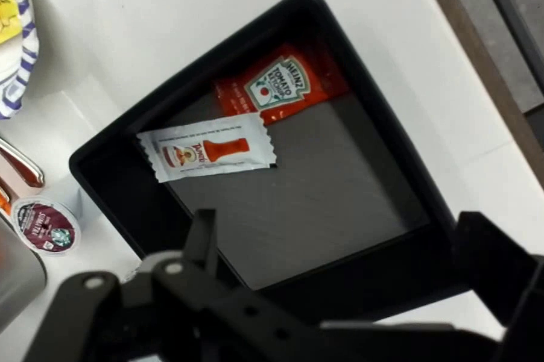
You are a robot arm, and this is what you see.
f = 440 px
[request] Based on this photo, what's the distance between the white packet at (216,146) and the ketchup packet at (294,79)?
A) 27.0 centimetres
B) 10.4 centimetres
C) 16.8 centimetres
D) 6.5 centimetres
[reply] D) 6.5 centimetres
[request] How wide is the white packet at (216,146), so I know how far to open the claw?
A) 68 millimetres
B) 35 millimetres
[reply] B) 35 millimetres
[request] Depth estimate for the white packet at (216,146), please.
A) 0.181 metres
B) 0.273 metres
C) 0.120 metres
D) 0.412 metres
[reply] B) 0.273 metres
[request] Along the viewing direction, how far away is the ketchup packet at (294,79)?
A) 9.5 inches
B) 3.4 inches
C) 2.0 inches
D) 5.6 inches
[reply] A) 9.5 inches
